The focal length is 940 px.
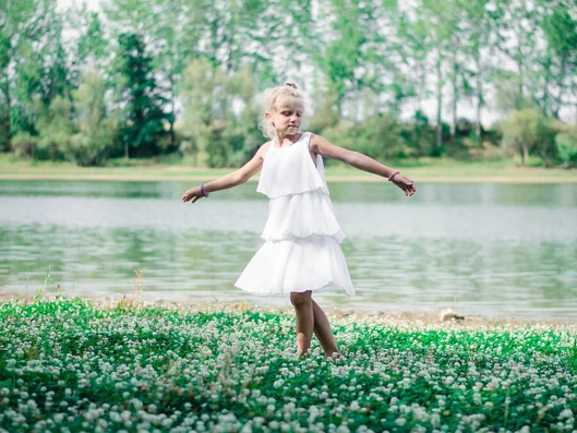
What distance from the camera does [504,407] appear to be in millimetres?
4836

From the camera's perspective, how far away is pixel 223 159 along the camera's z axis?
5860 cm

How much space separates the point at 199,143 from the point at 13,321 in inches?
2007

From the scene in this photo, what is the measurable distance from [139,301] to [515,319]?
4.39 m

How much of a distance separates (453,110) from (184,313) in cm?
5524

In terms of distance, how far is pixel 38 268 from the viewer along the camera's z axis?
15.6 metres

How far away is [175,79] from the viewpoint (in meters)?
64.6

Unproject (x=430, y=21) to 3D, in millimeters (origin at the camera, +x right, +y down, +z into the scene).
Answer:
(9837, -13545, 64801)

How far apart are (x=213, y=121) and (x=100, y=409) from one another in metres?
56.6

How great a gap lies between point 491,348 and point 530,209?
90.9ft

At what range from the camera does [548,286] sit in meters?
14.3

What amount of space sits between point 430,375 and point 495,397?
1.92 feet

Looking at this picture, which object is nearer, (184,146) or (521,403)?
(521,403)

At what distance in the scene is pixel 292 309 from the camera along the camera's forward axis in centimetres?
1077

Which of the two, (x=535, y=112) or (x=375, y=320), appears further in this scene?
(x=535, y=112)

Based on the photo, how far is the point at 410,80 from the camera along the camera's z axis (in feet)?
211

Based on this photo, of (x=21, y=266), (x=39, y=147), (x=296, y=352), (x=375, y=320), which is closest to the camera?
(x=296, y=352)

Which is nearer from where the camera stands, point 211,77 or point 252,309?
point 252,309

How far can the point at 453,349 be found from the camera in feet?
22.7

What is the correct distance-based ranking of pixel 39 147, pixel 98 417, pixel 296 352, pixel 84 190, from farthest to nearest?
pixel 39 147 > pixel 84 190 > pixel 296 352 > pixel 98 417

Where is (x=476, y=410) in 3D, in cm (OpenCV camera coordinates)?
(96, 99, 476)

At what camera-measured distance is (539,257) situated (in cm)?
1869

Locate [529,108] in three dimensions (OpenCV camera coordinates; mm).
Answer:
(15909, -7128, 61556)
